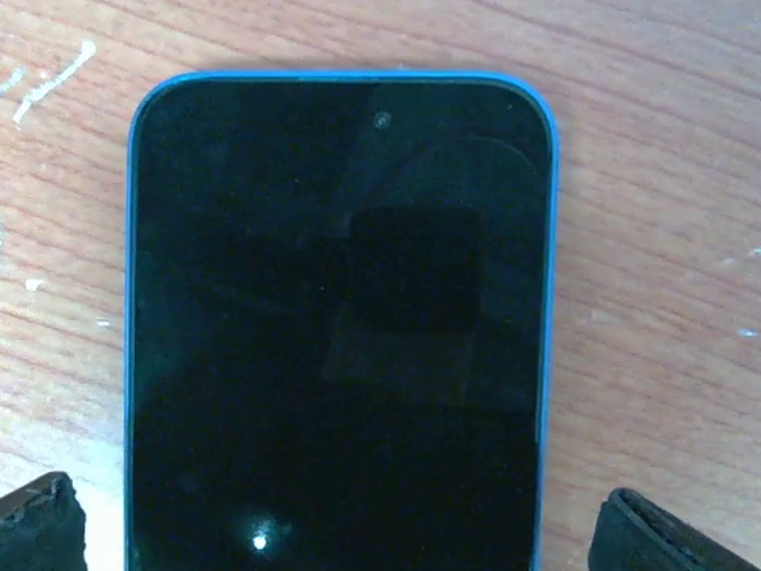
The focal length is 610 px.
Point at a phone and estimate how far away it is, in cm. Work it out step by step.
Position in the image: (341, 234)
Endpoints: (126, 372), (548, 372)
Span in the image = 548 − 126 = 422 px
Physical span ≈ 7.1 cm
Distance from the camera = focal length × physical span / span in the image = 610 × 7.1 / 422 = 10.3 cm
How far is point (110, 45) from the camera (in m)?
0.112
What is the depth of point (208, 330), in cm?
10.3
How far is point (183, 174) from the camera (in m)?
0.102
